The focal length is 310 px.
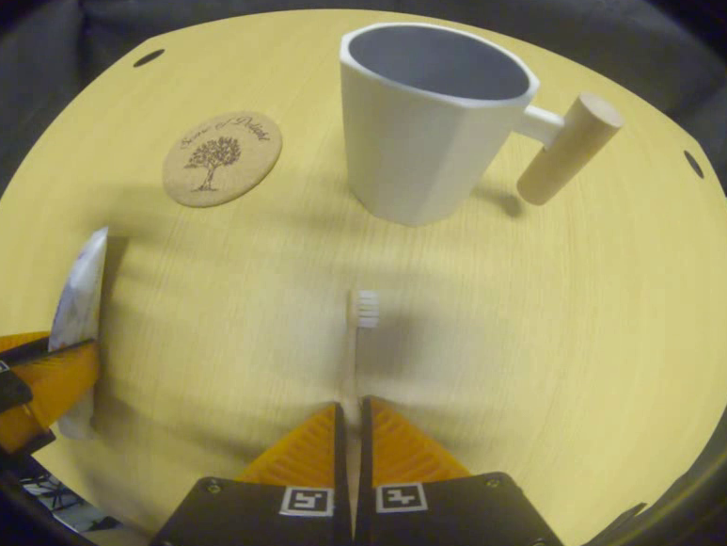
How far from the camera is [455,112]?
83 millimetres

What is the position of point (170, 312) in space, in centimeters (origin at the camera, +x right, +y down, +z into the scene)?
(-11.6, 2.5, 16.0)

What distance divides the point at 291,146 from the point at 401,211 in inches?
4.00

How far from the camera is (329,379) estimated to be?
0.153m

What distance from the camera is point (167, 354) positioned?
152mm

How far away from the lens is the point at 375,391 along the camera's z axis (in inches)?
6.02

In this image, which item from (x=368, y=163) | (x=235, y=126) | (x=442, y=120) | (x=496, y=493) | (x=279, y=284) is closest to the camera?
(x=496, y=493)

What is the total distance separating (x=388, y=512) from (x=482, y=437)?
0.113 m

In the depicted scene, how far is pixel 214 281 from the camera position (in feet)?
0.548

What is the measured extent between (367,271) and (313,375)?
7.1 cm

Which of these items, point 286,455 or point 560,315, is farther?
point 560,315

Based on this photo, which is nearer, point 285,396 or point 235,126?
point 285,396

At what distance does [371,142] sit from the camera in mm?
117

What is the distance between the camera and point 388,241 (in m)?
0.180

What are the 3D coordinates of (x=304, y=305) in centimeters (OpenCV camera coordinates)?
(-3.2, 2.0, 16.5)

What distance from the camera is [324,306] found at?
0.166m

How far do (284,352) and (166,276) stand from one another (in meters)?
0.095

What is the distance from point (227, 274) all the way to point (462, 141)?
0.145m

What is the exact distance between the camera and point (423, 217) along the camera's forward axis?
17.1 cm

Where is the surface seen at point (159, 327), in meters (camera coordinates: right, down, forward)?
(-0.124, 0.035, 0.157)

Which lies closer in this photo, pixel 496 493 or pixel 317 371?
pixel 496 493

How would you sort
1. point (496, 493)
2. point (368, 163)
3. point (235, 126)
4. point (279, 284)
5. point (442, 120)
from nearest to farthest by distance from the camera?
1. point (496, 493)
2. point (442, 120)
3. point (368, 163)
4. point (279, 284)
5. point (235, 126)

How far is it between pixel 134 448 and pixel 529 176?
0.313 meters
